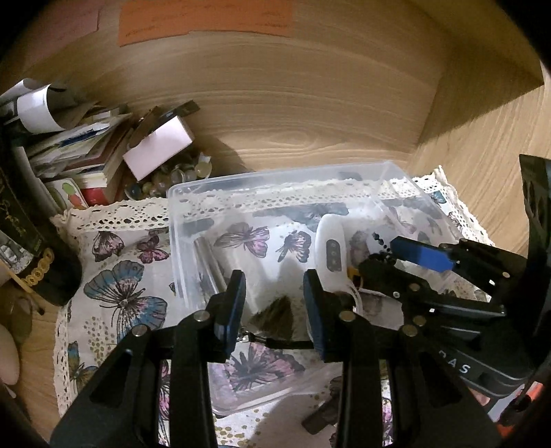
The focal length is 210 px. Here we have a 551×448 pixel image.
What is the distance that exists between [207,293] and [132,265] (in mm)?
80

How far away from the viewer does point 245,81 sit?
0.22 m

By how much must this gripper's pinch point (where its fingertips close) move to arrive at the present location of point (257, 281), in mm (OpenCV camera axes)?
(-16, 18, 56)

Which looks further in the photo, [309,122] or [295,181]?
[309,122]

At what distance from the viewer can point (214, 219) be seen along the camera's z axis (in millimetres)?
228

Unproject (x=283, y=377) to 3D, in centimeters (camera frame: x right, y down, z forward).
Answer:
(0.6, 11.7, 12.9)

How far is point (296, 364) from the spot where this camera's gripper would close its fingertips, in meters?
0.08

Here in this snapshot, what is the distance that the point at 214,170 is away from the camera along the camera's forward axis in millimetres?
291

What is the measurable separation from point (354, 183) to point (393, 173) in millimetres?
66

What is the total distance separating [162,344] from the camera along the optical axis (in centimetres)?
6.3

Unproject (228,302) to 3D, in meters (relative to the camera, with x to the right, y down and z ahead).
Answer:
(-0.020, 0.034, 0.085)

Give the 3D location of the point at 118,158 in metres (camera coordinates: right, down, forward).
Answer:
(-0.160, -0.066, 0.164)

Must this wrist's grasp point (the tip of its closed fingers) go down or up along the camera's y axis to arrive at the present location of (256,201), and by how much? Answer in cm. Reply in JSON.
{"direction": "up", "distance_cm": 5.9}

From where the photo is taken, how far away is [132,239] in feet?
0.58

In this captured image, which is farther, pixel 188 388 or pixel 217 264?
pixel 217 264

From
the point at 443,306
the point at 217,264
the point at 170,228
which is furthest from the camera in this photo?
the point at 217,264

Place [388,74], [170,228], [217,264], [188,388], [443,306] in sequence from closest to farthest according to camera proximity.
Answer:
[188,388], [443,306], [170,228], [217,264], [388,74]

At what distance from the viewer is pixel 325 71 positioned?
0.746 feet

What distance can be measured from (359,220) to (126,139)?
0.973ft

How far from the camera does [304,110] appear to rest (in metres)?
0.27

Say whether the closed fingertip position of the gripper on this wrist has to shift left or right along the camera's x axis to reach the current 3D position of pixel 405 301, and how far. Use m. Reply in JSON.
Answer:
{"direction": "right", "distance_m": 0.072}

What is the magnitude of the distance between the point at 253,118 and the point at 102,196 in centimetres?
20.7

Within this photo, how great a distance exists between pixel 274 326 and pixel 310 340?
0.03 metres

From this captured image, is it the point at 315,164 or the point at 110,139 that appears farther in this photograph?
the point at 315,164

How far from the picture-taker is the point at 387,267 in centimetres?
12.5

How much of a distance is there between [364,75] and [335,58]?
5.6cm

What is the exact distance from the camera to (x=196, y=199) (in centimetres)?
20.2
